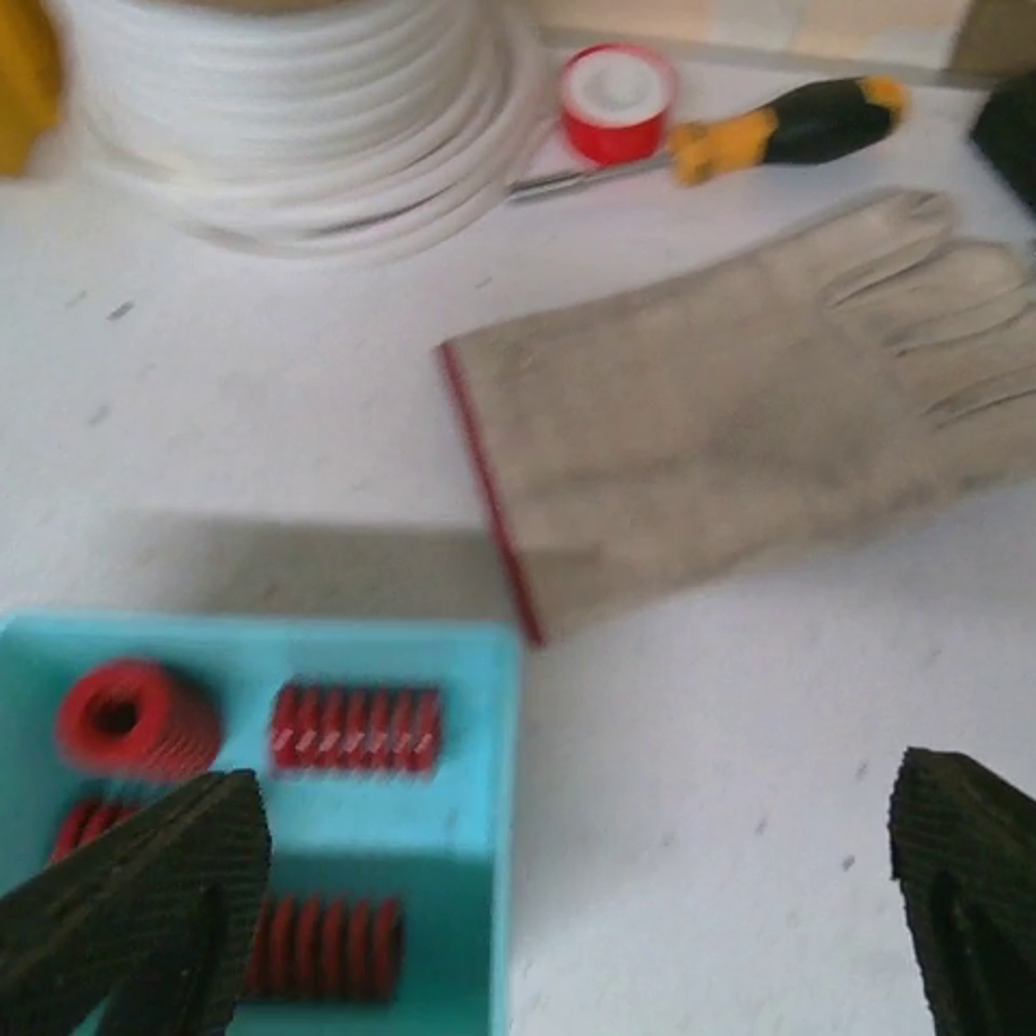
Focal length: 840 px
Width of the red spring at (329, 728) please. (in centimeters) Number only.

2.4

Please estimate the real-world length of the red spring at (329, 728), taking its longest visible dimension. (in centimeters) Number only.

5.2

Is the beige work glove or is the red spring at (329, 728) the farther one from the camera?

beige work glove

Camera distance of the screwdriver? (in centimeters) Number only.

36.2

